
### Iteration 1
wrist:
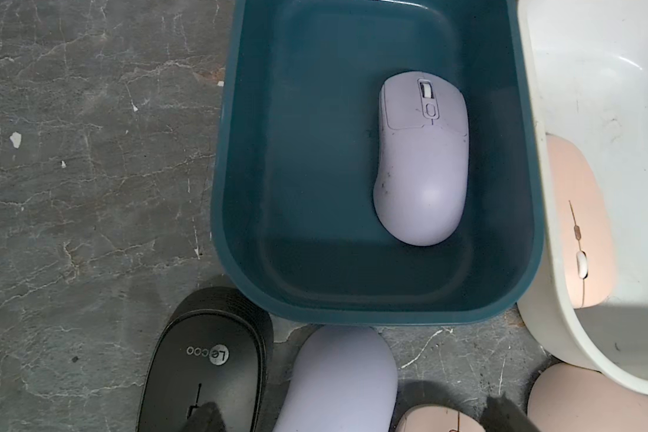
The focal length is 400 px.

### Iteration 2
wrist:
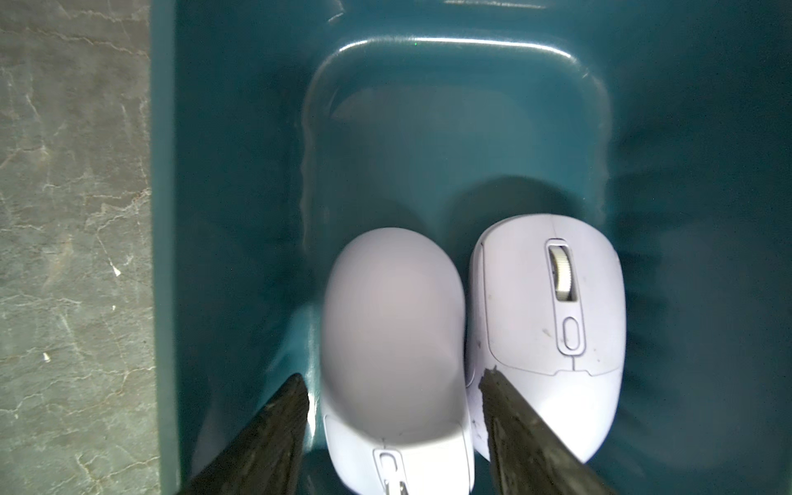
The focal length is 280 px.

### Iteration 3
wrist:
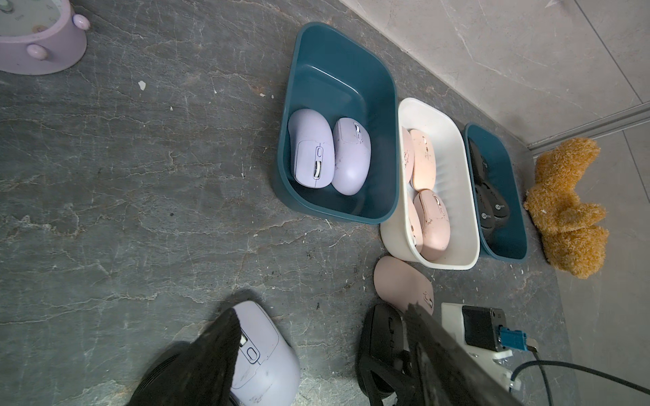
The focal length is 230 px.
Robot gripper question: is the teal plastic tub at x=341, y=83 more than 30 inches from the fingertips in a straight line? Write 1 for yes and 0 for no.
0
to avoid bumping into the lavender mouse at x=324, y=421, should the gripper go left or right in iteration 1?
right
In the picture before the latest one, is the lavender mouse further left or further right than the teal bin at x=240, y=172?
right
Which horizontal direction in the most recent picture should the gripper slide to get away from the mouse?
right
